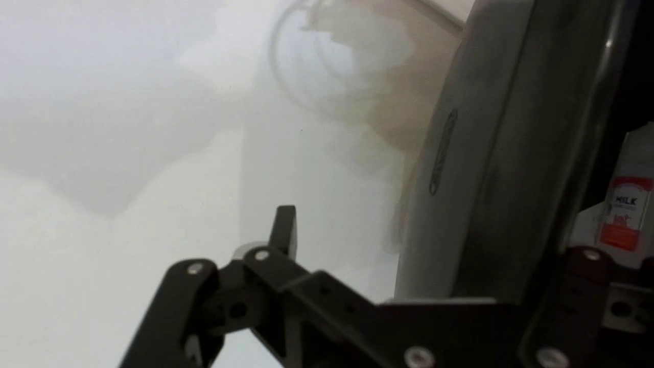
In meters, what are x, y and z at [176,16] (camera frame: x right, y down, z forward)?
(-0.133, -0.147, 0.327)

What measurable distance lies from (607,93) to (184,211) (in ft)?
1.206

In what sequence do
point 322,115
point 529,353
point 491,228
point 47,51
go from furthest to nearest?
1. point 322,115
2. point 47,51
3. point 491,228
4. point 529,353

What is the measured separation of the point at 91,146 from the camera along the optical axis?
32.6 centimetres

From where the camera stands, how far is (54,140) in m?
0.312

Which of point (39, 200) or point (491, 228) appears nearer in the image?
point (491, 228)

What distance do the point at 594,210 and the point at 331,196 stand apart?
408 millimetres

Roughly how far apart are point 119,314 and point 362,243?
0.310 metres

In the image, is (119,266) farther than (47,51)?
Yes

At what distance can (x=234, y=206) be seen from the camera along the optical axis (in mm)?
415

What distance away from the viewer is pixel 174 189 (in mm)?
374

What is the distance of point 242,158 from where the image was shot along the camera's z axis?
1.313 feet

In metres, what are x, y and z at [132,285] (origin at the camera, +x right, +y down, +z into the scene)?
(-0.203, 0.104, 0.387)

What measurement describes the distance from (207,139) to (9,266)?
0.659 feet

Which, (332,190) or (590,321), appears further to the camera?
(332,190)

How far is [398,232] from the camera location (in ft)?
1.857

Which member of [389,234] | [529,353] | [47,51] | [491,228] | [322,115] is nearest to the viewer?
[529,353]

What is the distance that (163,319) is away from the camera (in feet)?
0.286

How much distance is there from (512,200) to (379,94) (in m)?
0.367

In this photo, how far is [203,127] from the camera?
1.209ft

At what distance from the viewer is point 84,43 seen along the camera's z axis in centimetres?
30.1

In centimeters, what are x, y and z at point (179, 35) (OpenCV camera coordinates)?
(-13.3, -13.2, 33.3)

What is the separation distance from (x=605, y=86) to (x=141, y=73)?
33.6 cm
